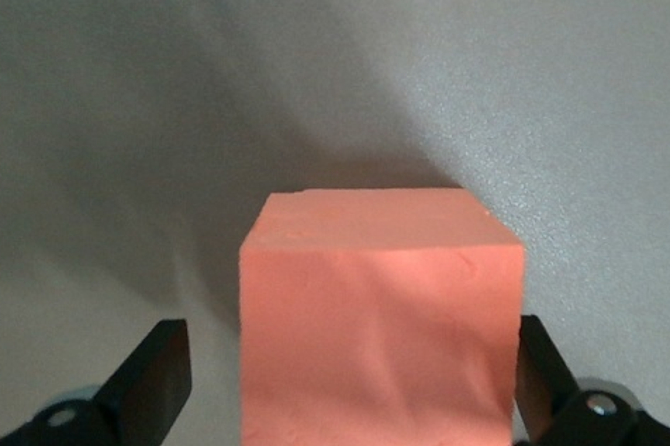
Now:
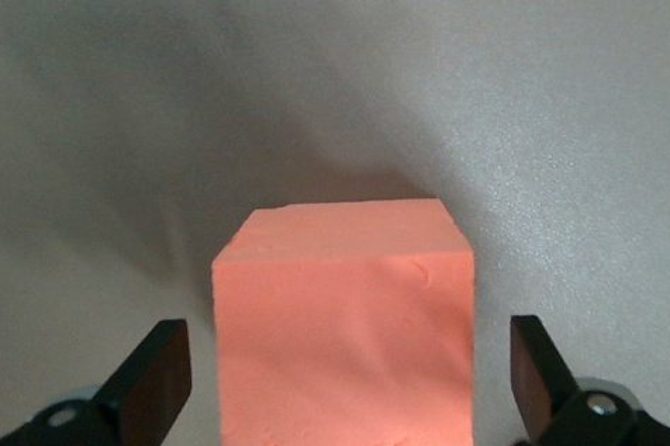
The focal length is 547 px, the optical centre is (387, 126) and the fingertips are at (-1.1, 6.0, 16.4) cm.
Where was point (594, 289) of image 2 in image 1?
[616, 290]
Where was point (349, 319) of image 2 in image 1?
[386, 314]
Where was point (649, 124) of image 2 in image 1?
out of view
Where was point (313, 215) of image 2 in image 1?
[337, 201]
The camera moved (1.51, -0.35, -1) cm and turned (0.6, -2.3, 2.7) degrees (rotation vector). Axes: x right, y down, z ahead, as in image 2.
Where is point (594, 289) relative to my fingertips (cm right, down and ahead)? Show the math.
In image 1: (616, 290)
Lens distortion: small
With the camera's turn undone = (616, 290) rotated by (-0.6, 2.3, -2.7) degrees = (651, 288)
Shift in x = 651 − 594 = 57 px
Pixels from centre = 651 − 387 = 264 px
Depth = (focal length × move right − pixels from centre × move ahead) / shift = (547 × 1.51 − 264 × (-1)) / 57 = (825.97 − (-264)) / 57 = 1089.97 / 57 = 19.1 cm
Right of the camera = (x − centre x) × depth / focal length = (594 − 387) × 19.1 / 547 = 7.2 cm
Down from the camera = (y − centre y) × depth / focal length = (289 − 126) × 19.1 / 547 = 5.7 cm
Offset = (right, down, depth) − fingertips = (7.2, 5.7, 19.1) − (-1.1, 6.0, 16.4) = (8.3, -0.3, 2.7) cm
If I closed now, would that point be between the fingertips? no
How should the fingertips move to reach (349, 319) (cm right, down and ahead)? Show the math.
In image 1: (386, 314)
Lens distortion: small
With the camera's turn undone = (386, 314) rotated by (-0.6, 2.3, -2.7) degrees = (417, 320)
Shift in x = 417 − 349 = 68 px
Pixels from centre = 417 − 387 = 30 px
Depth = (focal length × move right − pixels from centre × move ahead) / shift = (547 × 1.51 − 30 × (-1)) / 68 = (825.97 − (-30)) / 68 = 855.97 / 68 = 12.6 cm
Right of the camera = (x − centre x) × depth / focal length = (349 − 387) × 12.6 / 547 = -0.9 cm
Down from the camera = (y − centre y) × depth / focal length = (319 − 126) × 12.6 / 547 = 4.4 cm
Offset = (right, down, depth) − fingertips = (-0.9, 4.4, 12.6) − (-1.1, 6.0, 16.4) = (0.2, -1.6, -3.8) cm
If I closed now, would that point be between the fingertips? no
